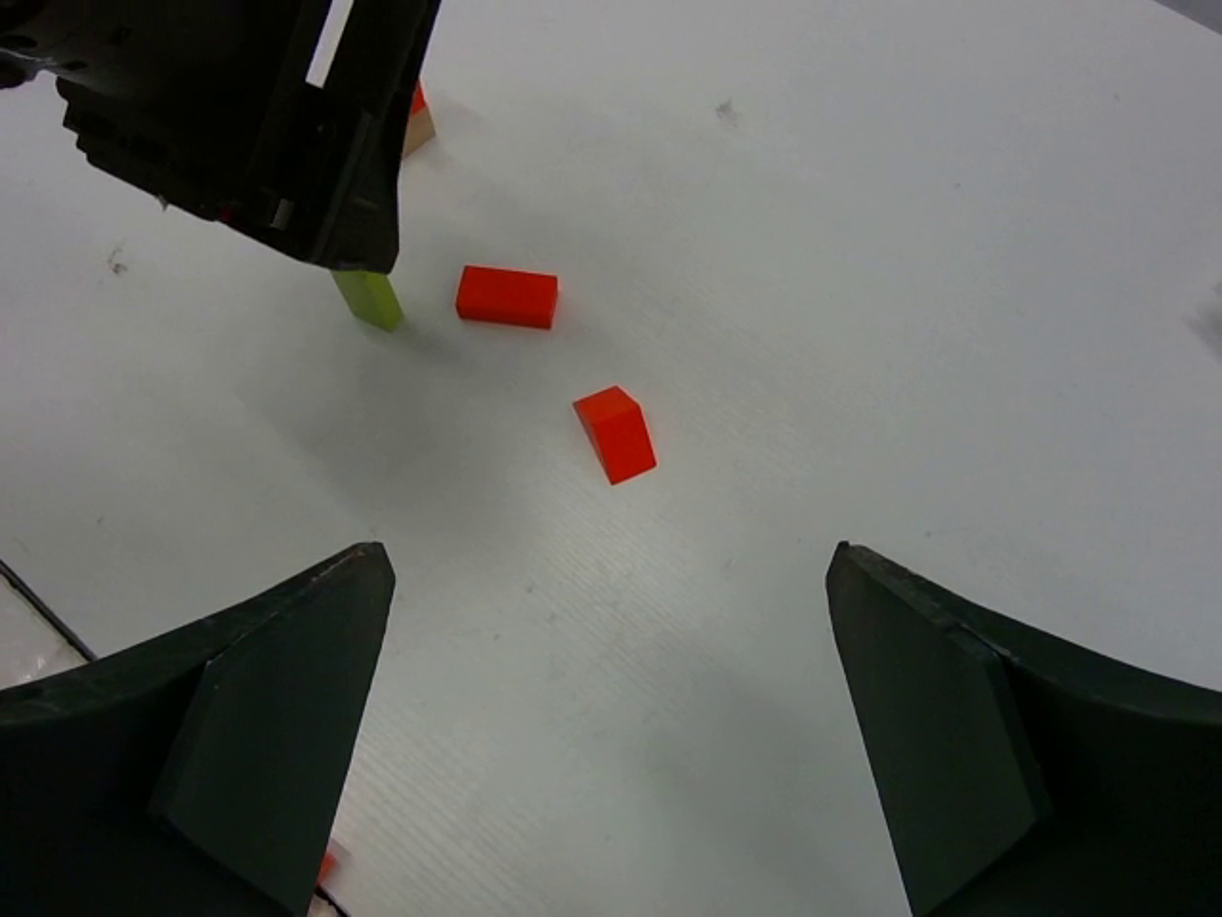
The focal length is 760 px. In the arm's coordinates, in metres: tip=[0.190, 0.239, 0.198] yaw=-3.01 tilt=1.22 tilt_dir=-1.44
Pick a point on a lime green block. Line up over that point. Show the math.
Lime green block: at (367, 291)
Spot straight below the gripper: (604, 662)
Gap right in the picture ~ -0.116 m
Gap up in the picture ~ 0.171 m
Picture right, in the arm's axes = (cos(yaw), sin(yaw)) = (cos(-3.01), sin(-3.01)) = (-0.991, -0.131)
Picture up, in the arm's axes = (-sin(yaw), cos(yaw)) = (0.131, -0.991)
Move = gap right * picture right + gap up * picture up = -0.116 * (-0.991, -0.131) + 0.171 * (0.131, -0.991) = (0.137, -0.154) m
Target = tip + move = (0.190, 0.239) + (0.137, -0.154) = (0.327, 0.085) m
Length of the move = sqrt(0.137**2 + (-0.154)**2) = 0.206 m
Lined up already (within 0.02 m)? 0.206 >= 0.02, so no
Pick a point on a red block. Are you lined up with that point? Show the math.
Red block: at (613, 419)
Spot straight below the gripper: (604, 662)
Gap right in the picture ~ 0.004 m
Gap up in the picture ~ 0.107 m
Picture right, in the arm's axes = (cos(yaw), sin(yaw)) = (cos(-3.01), sin(-3.01)) = (-0.991, -0.131)
Picture up, in the arm's axes = (-sin(yaw), cos(yaw)) = (0.131, -0.991)
Move = gap right * picture right + gap up * picture up = 0.004 * (-0.991, -0.131) + 0.107 * (0.131, -0.991) = (0.010, -0.107) m
Target = tip + move = (0.190, 0.239) + (0.010, -0.107) = (0.200, 0.132) m
Length of the move = sqrt(0.010**2 + (-0.107)**2) = 0.107 m
Lined up (within 0.02 m)? 0.107 >= 0.02, so no
